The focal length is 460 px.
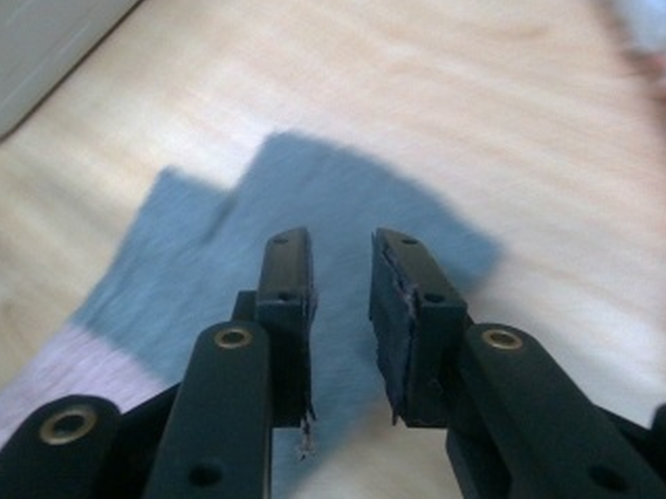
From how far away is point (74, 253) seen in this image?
0.181 meters

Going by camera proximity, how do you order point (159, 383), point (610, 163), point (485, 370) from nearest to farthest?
point (485, 370) → point (159, 383) → point (610, 163)

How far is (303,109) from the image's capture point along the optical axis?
0.648 ft

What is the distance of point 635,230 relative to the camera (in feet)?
0.531

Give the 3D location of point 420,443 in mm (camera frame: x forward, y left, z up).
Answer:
(142, -27, -60)

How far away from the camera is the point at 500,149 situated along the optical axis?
0.590 ft

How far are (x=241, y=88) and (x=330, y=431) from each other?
0.497ft

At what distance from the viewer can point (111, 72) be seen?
0.219m

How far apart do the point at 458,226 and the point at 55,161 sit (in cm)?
18.0

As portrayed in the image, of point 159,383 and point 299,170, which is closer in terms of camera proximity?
point 159,383

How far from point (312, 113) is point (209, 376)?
0.508ft

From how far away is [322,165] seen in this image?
0.601 ft

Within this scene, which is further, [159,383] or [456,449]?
[159,383]

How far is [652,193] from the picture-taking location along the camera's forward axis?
0.166m

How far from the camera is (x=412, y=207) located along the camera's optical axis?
17.3cm

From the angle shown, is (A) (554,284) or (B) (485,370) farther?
(A) (554,284)

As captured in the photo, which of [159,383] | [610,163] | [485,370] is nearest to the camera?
[485,370]

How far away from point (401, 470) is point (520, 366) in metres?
0.089

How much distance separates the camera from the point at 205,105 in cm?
20.4

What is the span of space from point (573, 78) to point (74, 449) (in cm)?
20.9

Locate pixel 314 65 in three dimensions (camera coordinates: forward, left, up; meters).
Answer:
(0.207, 0.009, 0.084)

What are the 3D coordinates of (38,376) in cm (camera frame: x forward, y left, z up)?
(16.0, 11.0, -4.7)

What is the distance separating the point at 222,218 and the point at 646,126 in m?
0.163
